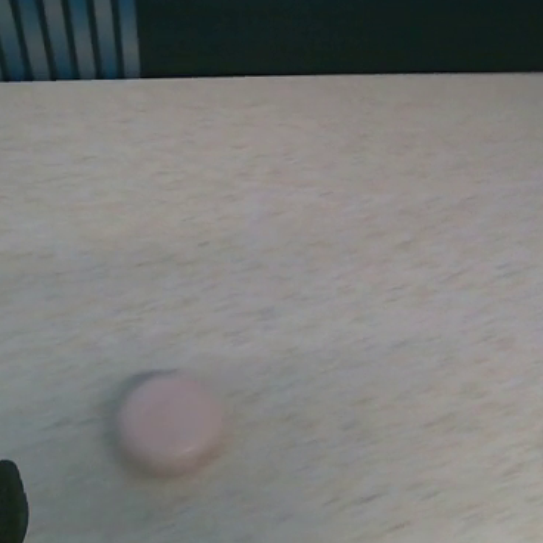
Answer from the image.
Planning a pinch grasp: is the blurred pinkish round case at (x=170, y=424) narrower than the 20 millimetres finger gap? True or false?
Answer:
False.
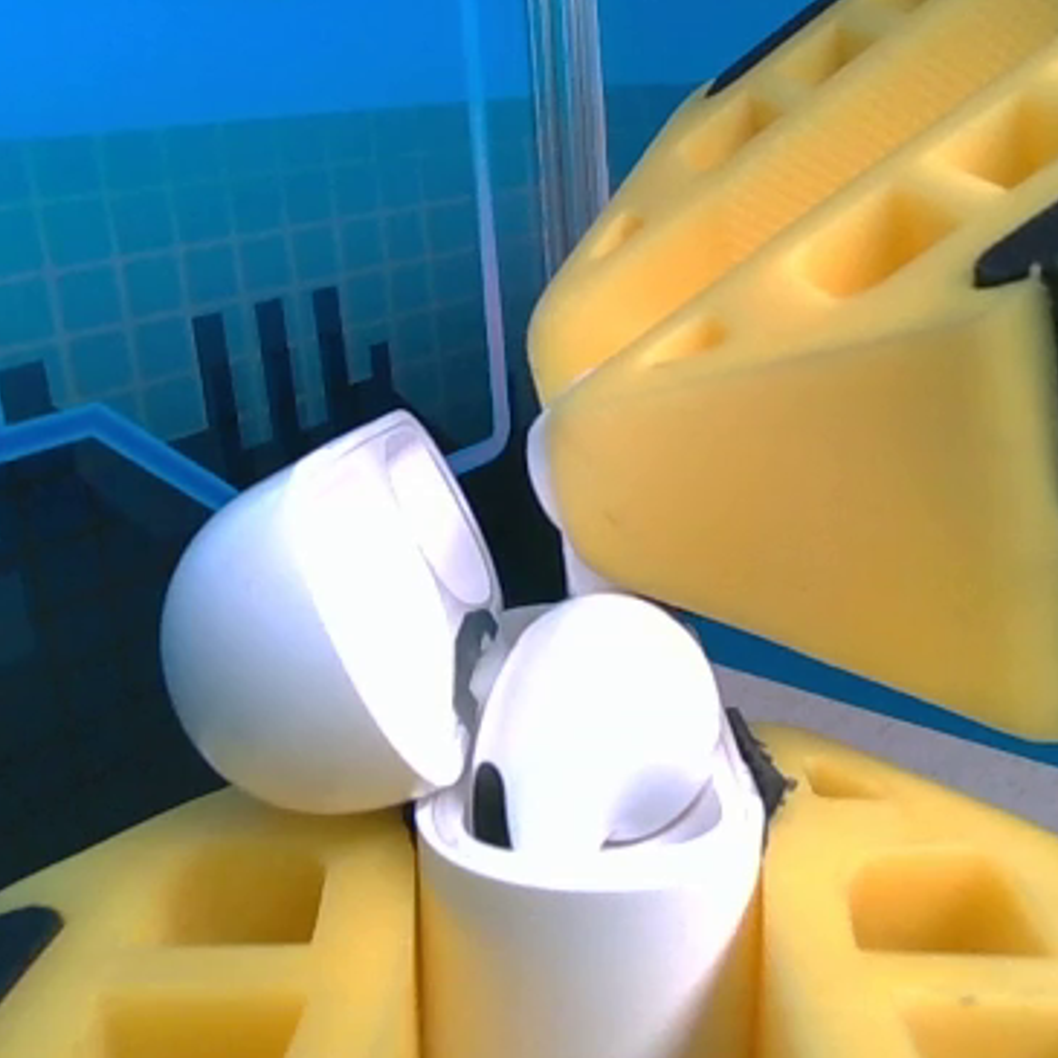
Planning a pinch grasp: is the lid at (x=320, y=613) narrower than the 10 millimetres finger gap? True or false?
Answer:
False.
